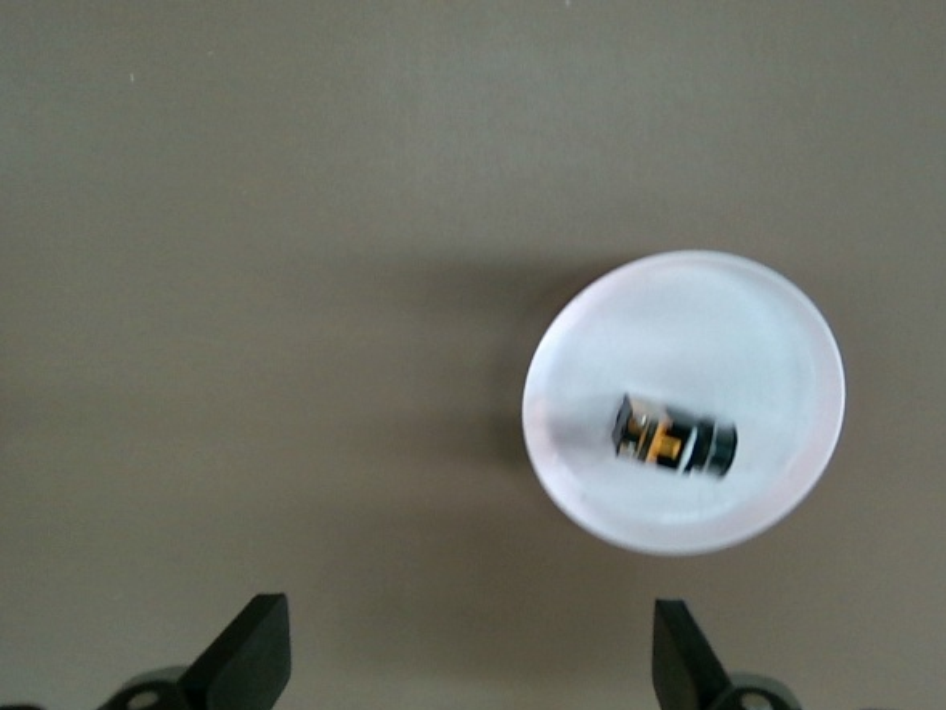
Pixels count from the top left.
Query: In 3D, how far are the fingertips from the white plate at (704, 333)?
Result: 24.6 centimeters
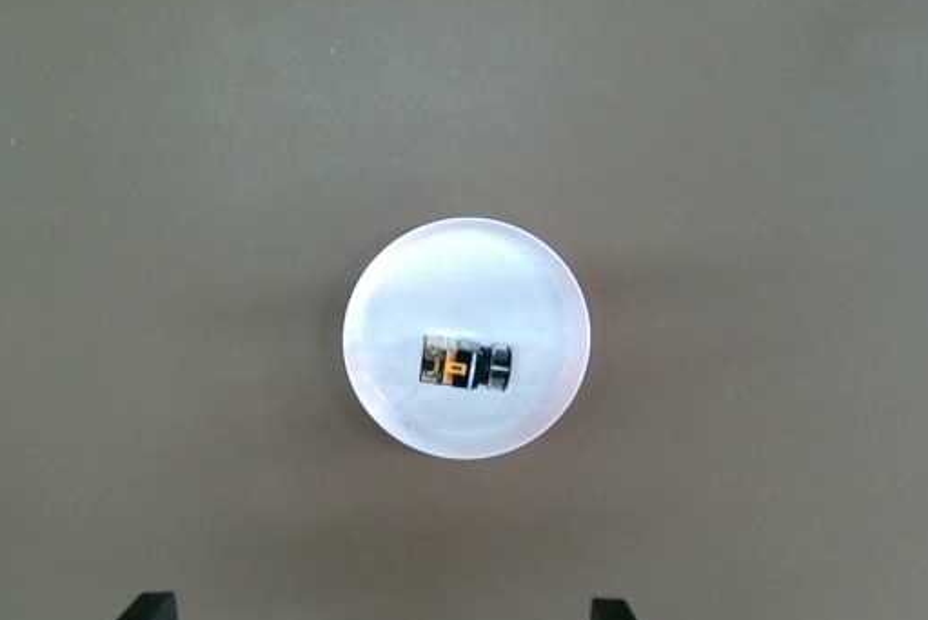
Query: In 3D, how far are the fingertips from the white plate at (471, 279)?
Result: 38.3 centimeters
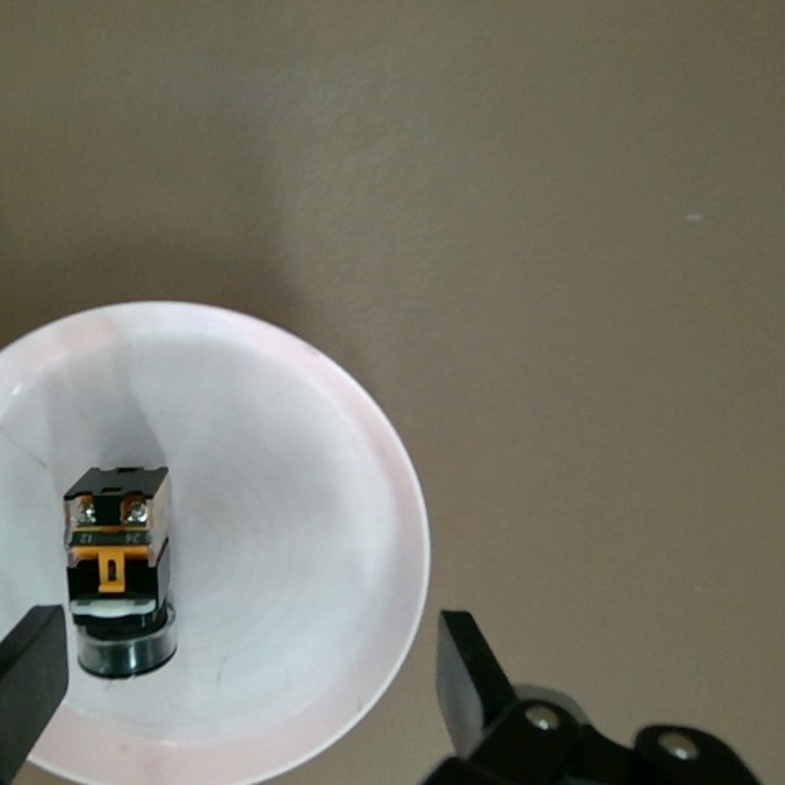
Query: In 3D, how far are the fingertips from the white plate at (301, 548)?
Result: 7.4 centimeters
